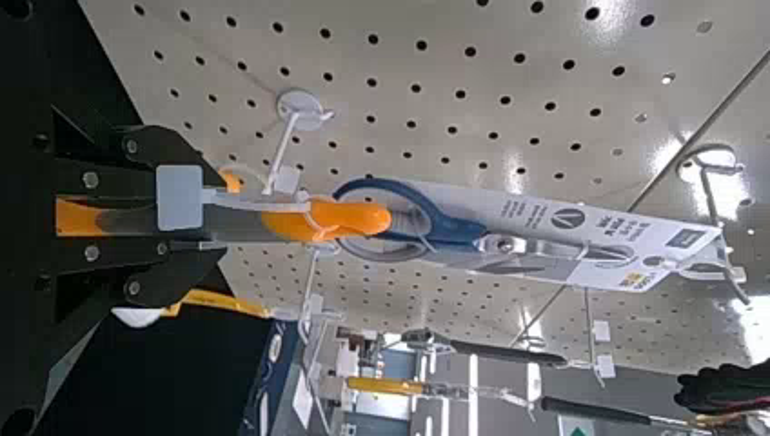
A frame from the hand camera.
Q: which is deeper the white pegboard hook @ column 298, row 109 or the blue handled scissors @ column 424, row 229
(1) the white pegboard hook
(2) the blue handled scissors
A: 1
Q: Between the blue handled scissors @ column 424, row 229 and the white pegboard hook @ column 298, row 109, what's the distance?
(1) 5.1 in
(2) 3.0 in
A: 1
